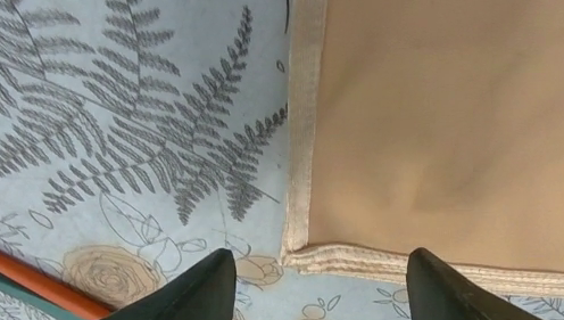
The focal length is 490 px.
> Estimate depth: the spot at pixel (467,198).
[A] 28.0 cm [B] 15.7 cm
B
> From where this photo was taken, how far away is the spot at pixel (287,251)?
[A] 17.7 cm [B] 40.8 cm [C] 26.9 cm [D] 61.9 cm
A
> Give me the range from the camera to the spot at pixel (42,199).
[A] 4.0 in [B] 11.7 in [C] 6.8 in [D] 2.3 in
C
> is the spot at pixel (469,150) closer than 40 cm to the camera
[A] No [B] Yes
B
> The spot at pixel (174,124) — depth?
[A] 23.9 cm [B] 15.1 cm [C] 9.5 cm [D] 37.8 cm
B
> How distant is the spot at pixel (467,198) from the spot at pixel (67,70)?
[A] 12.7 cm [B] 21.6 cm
A
